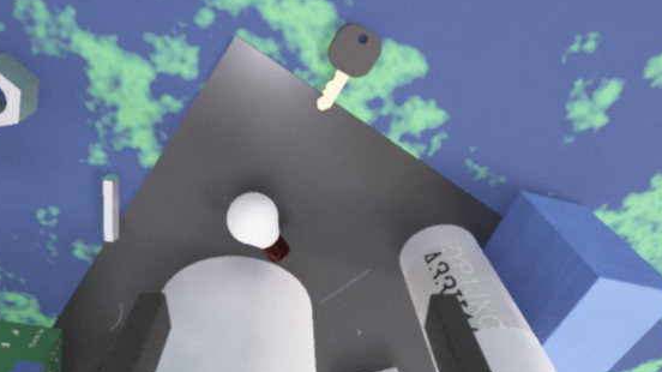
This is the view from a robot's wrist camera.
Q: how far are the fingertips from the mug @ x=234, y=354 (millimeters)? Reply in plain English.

The mug @ x=234, y=354 is located 47 mm from the end effector's fingertips.

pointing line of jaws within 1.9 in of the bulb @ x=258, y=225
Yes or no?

Yes.

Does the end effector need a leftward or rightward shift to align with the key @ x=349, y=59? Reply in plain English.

To grasp the key @ x=349, y=59, the jaws have to slide right.

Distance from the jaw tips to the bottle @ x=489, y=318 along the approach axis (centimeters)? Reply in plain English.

The fingertips would draw even with the bottle @ x=489, y=318 after a forward move of 1.1 cm.

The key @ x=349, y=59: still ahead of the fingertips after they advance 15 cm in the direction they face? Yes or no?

No.

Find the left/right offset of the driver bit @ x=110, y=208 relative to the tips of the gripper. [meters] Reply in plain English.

The lateral shift required before the jaws line up with the driver bit @ x=110, y=208 is 0.090 m to the left.

